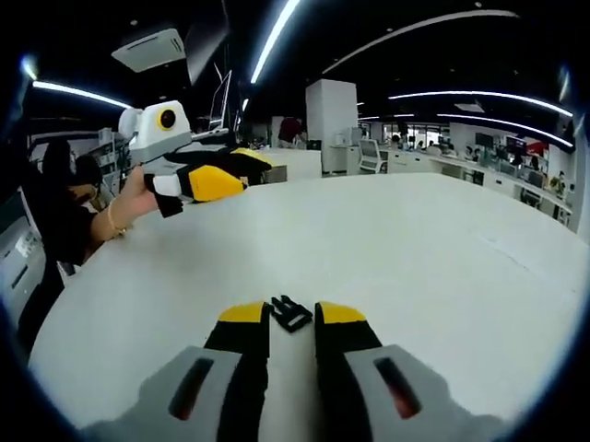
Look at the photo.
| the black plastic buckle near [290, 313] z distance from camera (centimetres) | 12.0 |
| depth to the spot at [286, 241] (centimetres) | 22.6 |
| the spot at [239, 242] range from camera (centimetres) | 22.9 |
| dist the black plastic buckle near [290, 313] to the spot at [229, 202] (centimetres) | 32.4 |
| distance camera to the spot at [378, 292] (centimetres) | 13.7 |
